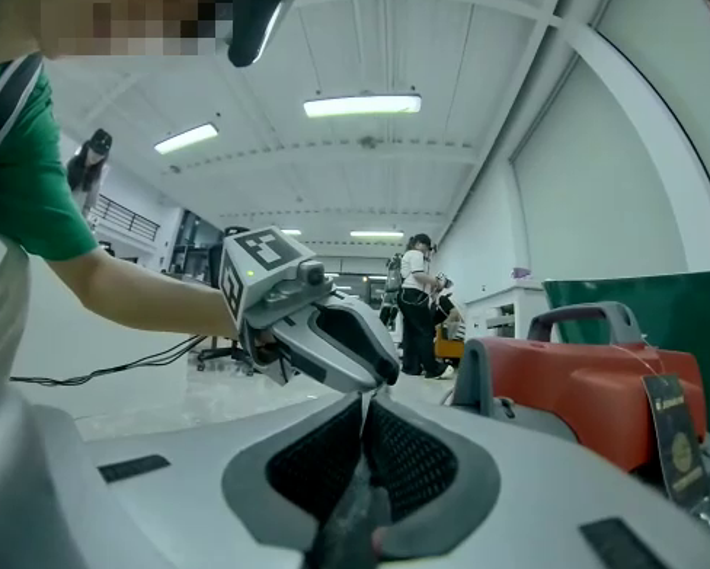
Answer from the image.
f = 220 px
The image puts point column 557, row 157 at a depth of 1.36 m.
As for point column 476, row 274 and point column 524, row 333, the farther away is point column 476, row 274.
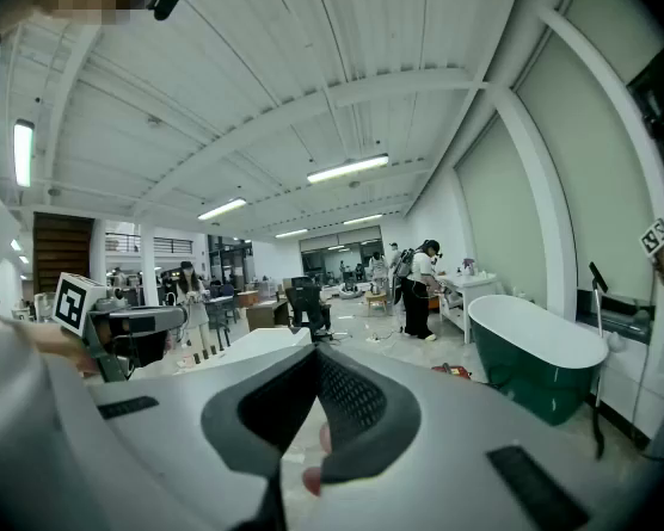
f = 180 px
The image puts the vacuum at column 455, row 370 at a depth of 1.01 m.
As for point column 409, row 339 and point column 377, row 306, the farther away is point column 377, row 306.
